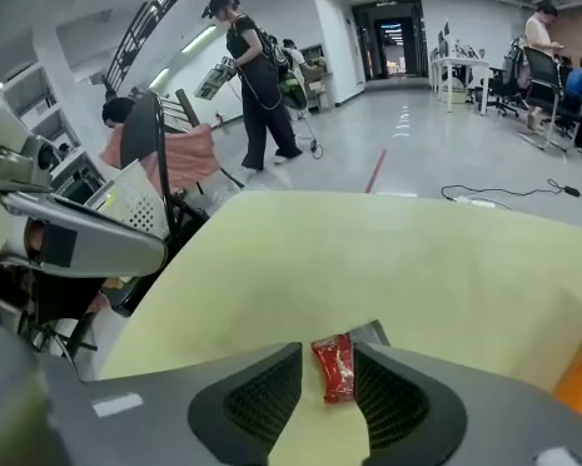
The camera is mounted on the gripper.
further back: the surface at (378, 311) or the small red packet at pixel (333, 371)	the surface at (378, 311)
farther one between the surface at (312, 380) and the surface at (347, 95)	the surface at (347, 95)
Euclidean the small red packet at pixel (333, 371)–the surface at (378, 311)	2.7 inches
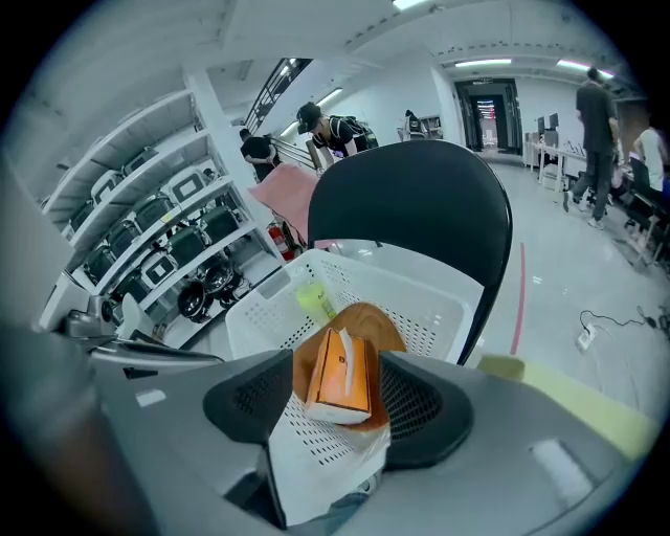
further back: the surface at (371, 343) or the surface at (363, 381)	the surface at (371, 343)
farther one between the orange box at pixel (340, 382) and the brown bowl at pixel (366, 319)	the brown bowl
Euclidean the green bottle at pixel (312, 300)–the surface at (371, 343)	6.2 inches
